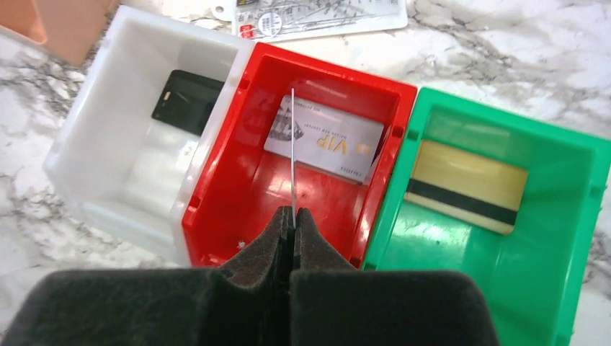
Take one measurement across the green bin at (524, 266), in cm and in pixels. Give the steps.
Actual size ~ 12.3 cm
Edges: (387, 193), (587, 252)
Size in pixels = sqrt((587 - 387)**2 + (252 - 193)**2) = 209 px
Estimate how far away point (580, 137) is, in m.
0.191
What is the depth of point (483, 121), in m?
0.203
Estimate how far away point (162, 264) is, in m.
0.287
